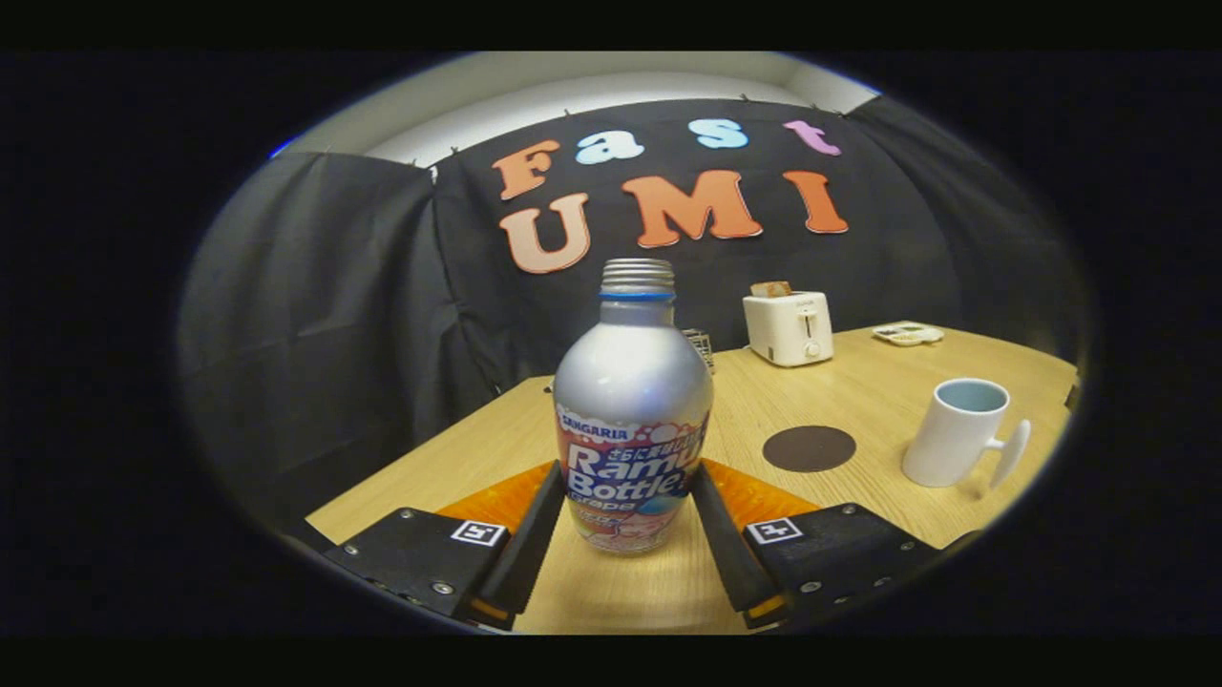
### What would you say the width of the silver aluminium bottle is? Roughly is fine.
58 millimeters

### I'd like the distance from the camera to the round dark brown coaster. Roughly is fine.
277 millimeters

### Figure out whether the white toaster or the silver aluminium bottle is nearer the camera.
The silver aluminium bottle

